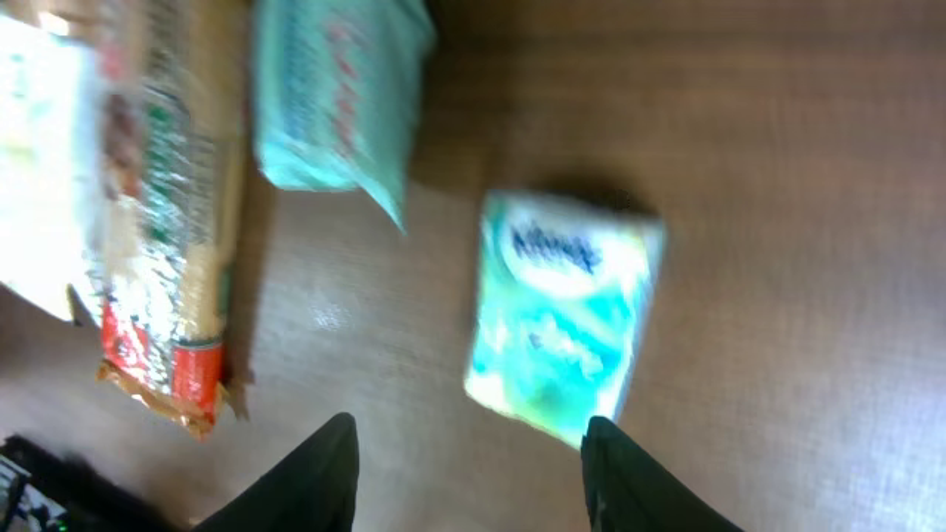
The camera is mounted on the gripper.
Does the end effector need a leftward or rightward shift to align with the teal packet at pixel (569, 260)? Right
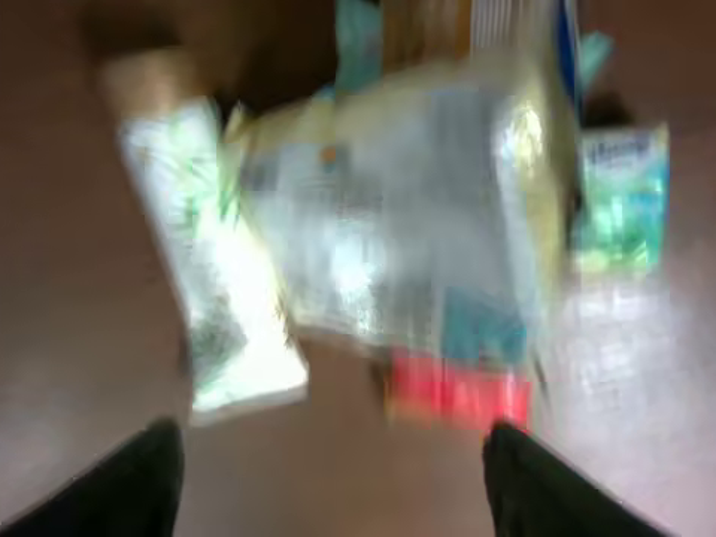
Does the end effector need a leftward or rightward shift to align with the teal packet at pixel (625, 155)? Right
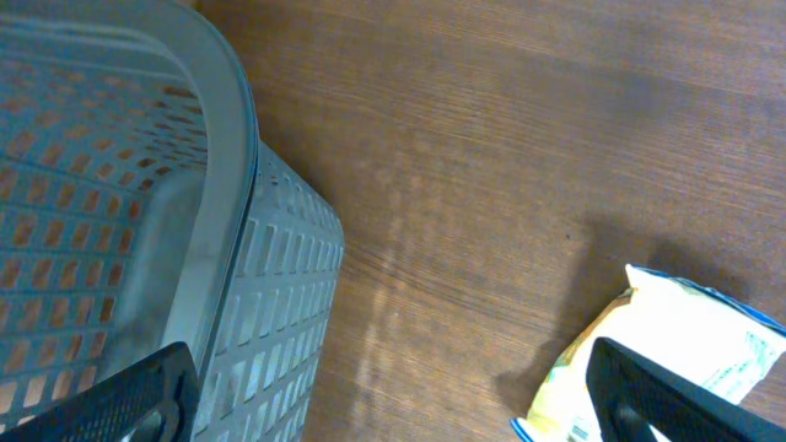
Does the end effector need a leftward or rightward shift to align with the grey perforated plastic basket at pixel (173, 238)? Left
